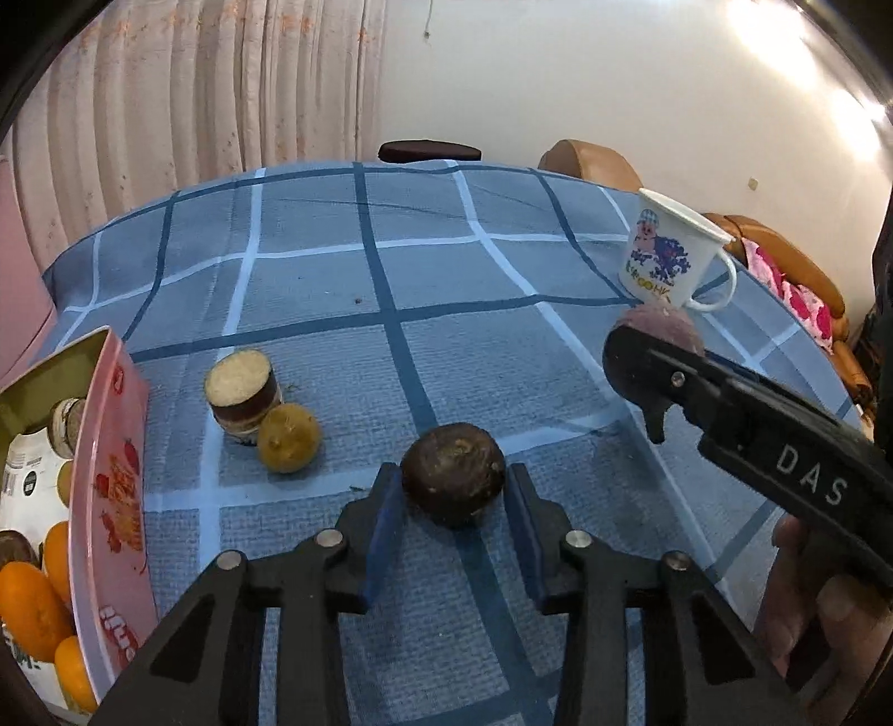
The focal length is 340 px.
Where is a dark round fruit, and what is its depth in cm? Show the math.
Position in the image: (452, 473)
Edges: (418, 506), (489, 435)
Apparent size = sqrt((489 - 418)**2 + (506 - 435)**2) = 100 px
Real size ~ 3.6 cm
Distance = focal length * real size / apparent size = 340 * 3.6 / 100 = 12.2 cm
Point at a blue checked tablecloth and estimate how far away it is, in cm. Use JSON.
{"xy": [312, 291], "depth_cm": 21.5}
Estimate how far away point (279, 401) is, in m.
0.141
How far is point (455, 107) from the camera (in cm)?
177.0
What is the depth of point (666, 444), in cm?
16.0
